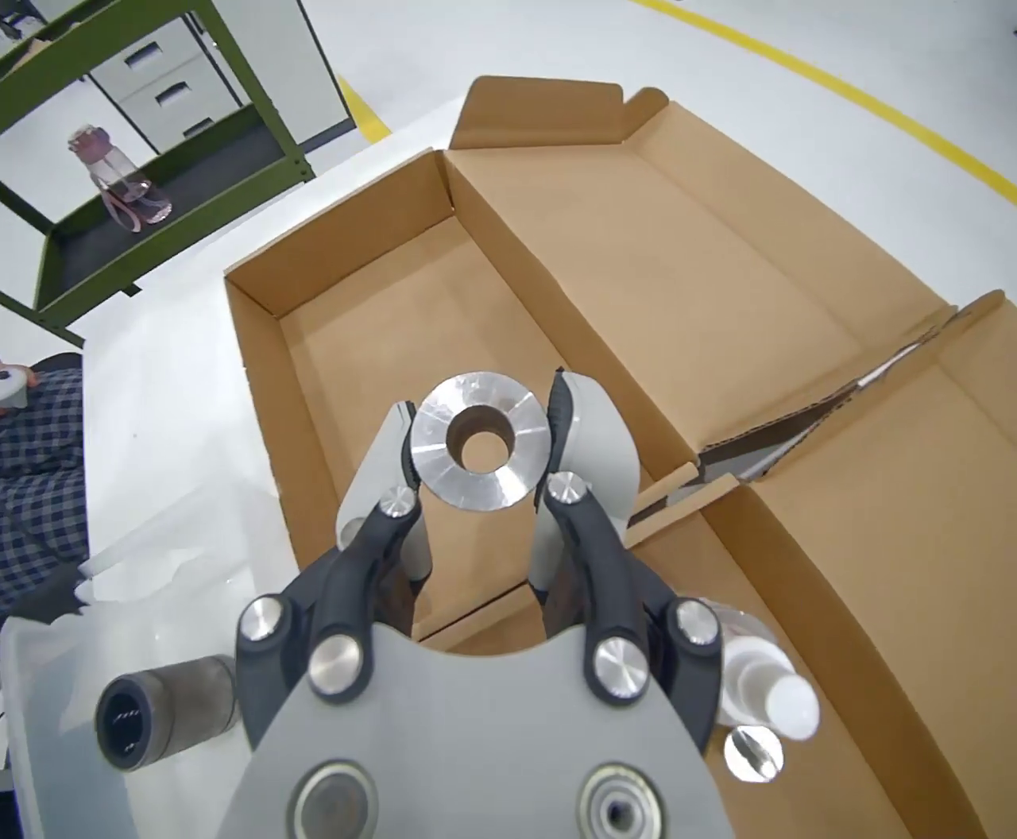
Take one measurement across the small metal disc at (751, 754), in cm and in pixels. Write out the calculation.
Actual span: about 2.4 cm
Endpoints: (724, 754), (783, 754)
Span in pixels = 783 - 724 = 59 px
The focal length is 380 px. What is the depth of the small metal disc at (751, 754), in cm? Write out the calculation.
Distance = focal length * actual span / span in pixels = 380 * 2.4 / 59 = 15.5 cm
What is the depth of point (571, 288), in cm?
23.0
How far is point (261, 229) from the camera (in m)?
0.432
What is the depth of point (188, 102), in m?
1.323
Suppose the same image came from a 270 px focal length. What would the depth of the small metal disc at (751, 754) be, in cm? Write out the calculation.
Distance = focal length * actual span / span in pixels = 270 * 2.4 / 59 = 11.0 cm
